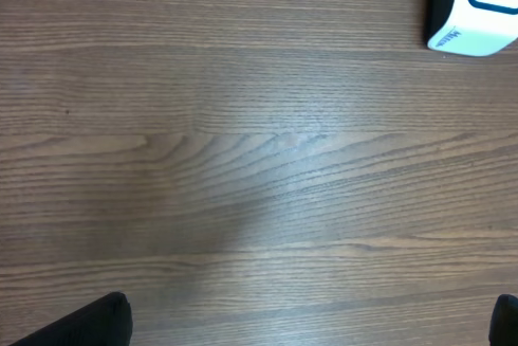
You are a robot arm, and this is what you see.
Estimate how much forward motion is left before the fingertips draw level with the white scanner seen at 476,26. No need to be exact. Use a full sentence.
In the pointing direction, the distance still to close between the jaws and the white scanner seen at 476,26 is 31cm.

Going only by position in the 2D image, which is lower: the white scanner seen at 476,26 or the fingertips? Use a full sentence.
In the 2D image, the fingertips appear lower than the white scanner seen at 476,26.

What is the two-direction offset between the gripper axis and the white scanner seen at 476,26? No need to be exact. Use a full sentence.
The alignment correction needed for the white scanner seen at 476,26 in the end effector's frame is 17cm right and 7cm up.

